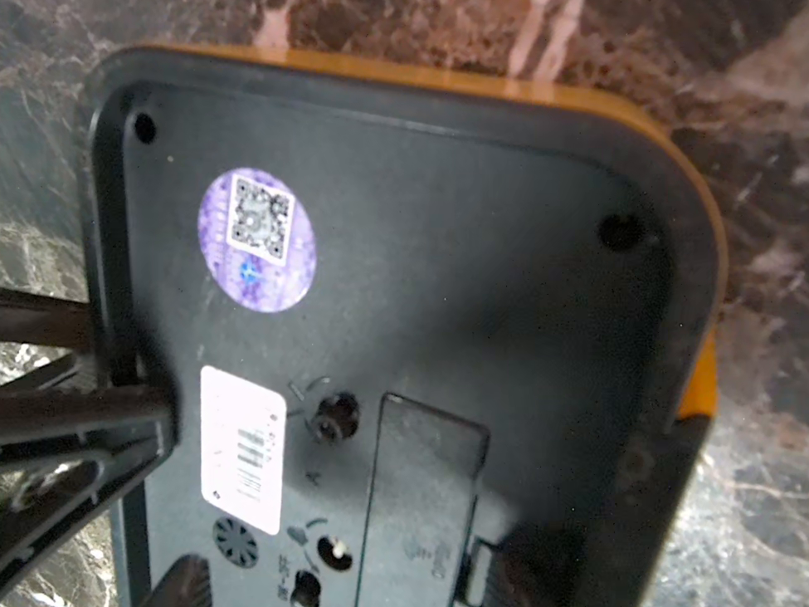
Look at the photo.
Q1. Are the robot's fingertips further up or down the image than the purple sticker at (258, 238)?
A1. Down.

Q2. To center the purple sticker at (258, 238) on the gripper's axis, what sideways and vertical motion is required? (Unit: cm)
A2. 1.5 cm left; 5.0 cm up.

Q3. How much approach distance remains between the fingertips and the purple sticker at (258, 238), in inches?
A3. About 0.8 in.

